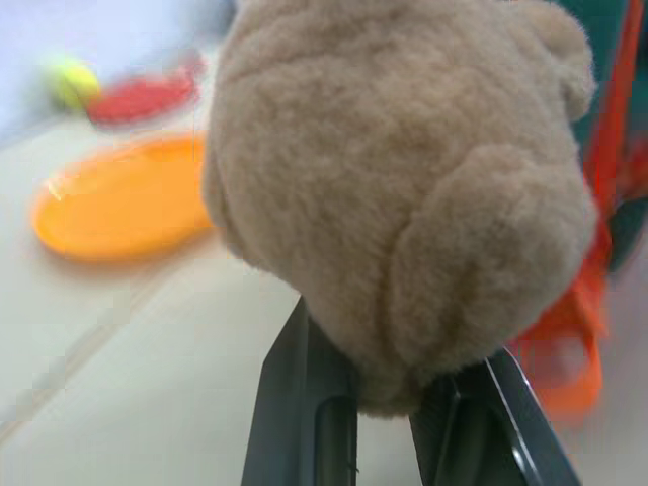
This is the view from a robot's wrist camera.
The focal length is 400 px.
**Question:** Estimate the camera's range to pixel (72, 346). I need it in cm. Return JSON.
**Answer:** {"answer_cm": 25.9}

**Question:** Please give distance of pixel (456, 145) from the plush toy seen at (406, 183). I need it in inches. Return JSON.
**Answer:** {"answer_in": 0.3}

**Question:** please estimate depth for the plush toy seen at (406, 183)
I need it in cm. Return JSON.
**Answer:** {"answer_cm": 5.3}

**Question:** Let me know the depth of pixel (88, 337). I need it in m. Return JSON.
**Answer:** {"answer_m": 0.263}

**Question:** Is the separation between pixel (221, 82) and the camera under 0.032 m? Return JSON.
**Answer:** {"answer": false}

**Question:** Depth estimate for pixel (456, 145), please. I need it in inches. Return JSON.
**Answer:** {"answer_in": 2.1}

